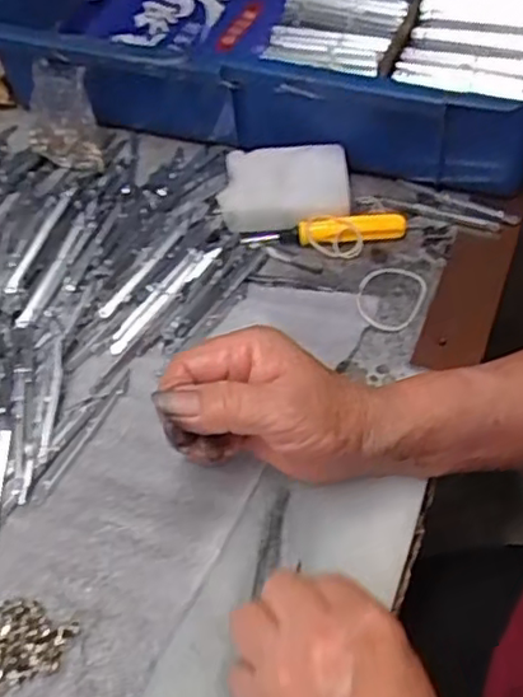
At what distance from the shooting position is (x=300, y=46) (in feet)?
1.834

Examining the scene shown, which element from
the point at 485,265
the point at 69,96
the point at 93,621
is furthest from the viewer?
the point at 69,96

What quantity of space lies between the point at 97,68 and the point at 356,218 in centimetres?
20.6

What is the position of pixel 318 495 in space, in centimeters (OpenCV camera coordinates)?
(2.9, 7.5, 38.1)

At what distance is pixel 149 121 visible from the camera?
58.5 centimetres

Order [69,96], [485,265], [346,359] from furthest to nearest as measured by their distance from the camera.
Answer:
[69,96]
[485,265]
[346,359]

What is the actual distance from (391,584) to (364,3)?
42.0cm

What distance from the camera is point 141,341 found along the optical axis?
45.1cm

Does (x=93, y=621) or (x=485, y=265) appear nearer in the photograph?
(x=93, y=621)

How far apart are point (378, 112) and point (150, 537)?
0.964 feet

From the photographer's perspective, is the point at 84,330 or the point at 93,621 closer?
the point at 93,621

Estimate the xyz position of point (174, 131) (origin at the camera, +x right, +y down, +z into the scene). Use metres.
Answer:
(-0.064, -0.159, 0.586)

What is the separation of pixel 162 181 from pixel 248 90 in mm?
86

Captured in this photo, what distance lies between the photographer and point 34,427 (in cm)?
41.6

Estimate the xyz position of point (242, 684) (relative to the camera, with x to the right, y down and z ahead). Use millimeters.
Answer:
(-8, 136, 296)

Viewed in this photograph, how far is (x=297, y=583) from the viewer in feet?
0.996

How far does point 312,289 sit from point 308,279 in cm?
1.1

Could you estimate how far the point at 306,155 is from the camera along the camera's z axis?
0.524 meters

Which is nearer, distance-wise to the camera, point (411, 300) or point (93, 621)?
point (93, 621)

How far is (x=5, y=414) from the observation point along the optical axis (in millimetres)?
416

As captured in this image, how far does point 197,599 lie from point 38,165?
35.7 cm

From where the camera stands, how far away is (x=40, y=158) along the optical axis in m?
0.569

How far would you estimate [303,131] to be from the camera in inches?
20.42
